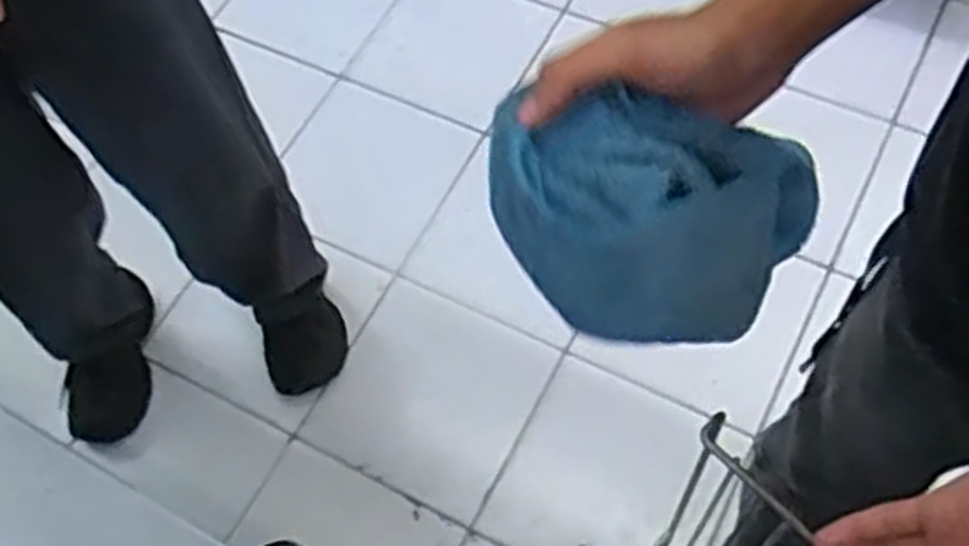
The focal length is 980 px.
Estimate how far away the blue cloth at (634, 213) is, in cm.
51.9
